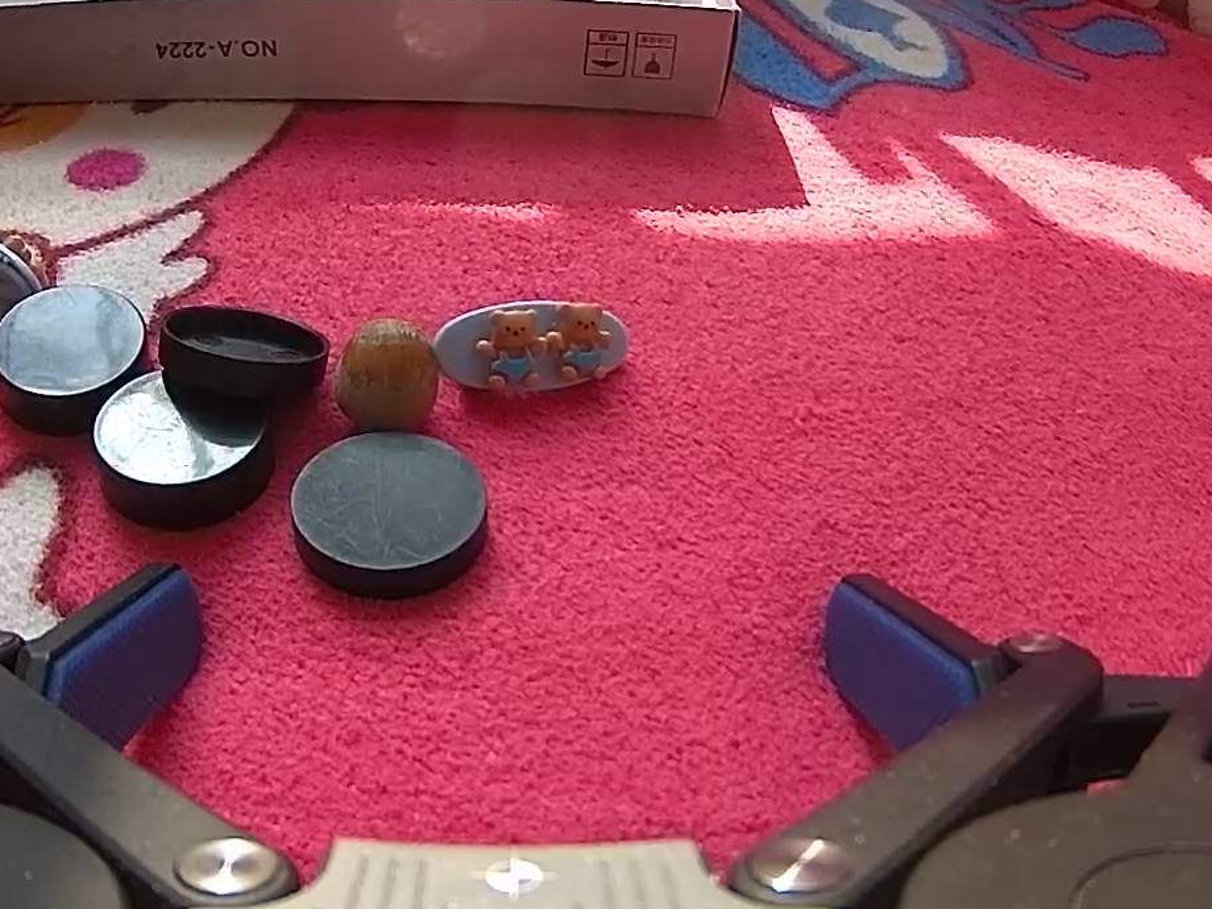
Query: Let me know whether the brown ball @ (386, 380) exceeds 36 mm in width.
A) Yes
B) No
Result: B
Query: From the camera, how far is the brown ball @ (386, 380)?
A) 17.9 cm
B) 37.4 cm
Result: A
